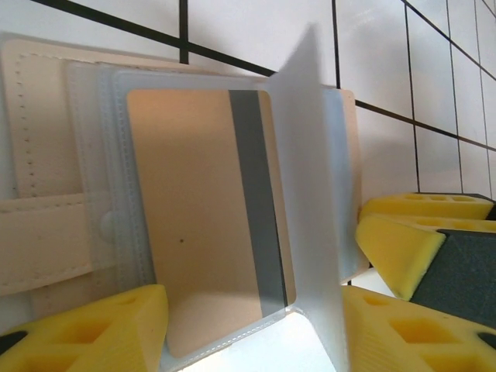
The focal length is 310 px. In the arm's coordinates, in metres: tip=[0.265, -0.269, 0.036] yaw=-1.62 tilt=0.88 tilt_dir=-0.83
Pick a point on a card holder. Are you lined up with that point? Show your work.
Card holder: pixel (39, 155)
Going straight down, the gripper lands at: (216, 289)
Offset right in the image ≈ -0.054 m
Offset up in the image ≈ 0.042 m
Image right, in the arm's axes = (cos(yaw), sin(yaw)) = (cos(-1.62), sin(-1.62)) = (-0.049, -0.999)
Image up, in the arm's axes = (-sin(yaw), cos(yaw)) = (0.999, -0.049)
Move = offset right × image right + offset up × image up = -0.054 × (-0.049, -0.999) + 0.042 × (0.999, -0.049) = (0.045, 0.052) m
Goal = tip + move = (0.265, -0.269) + (0.045, 0.052) = (0.310, -0.217) m
Distance to move = √(0.045² + 0.052²) = 0.069 m
Lined up (within 0.02 m)? 0.069 ≥ 0.02, so no
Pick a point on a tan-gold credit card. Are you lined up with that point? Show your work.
Tan-gold credit card: pixel (194, 209)
Going straight down, the gripper lands at: (216, 289)
Offset right in the image ≈ -0.009 m
Offset up in the image ≈ 0.029 m
Image right, in the arm's axes = (cos(yaw), sin(yaw)) = (cos(-1.62), sin(-1.62)) = (-0.049, -0.999)
Image up, in the arm's axes = (-sin(yaw), cos(yaw)) = (0.999, -0.049)
Move = offset right × image right + offset up × image up = -0.009 × (-0.049, -0.999) + 0.029 × (0.999, -0.049) = (0.029, 0.008) m
Goal = tip + move = (0.265, -0.269) + (0.029, 0.008) = (0.294, -0.261) m
Distance to move = √(0.029² + 0.008²) = 0.030 m
Lined up (within 0.02 m)? 0.030 ≥ 0.02, so no
